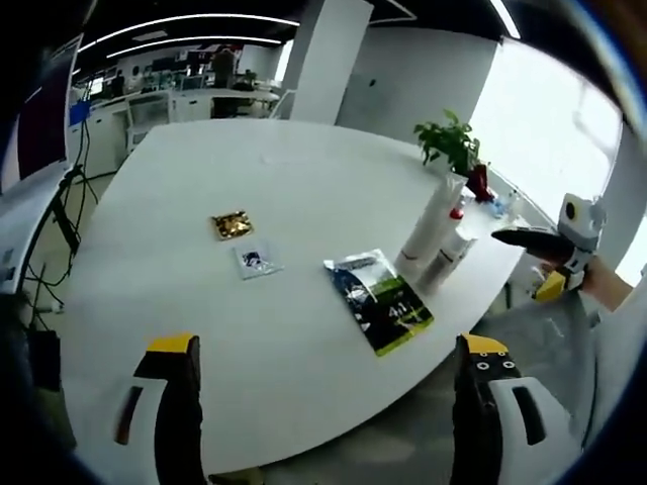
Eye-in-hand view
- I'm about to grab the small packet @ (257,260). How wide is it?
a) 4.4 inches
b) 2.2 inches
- b) 2.2 inches
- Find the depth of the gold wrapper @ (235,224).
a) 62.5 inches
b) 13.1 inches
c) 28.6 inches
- b) 13.1 inches
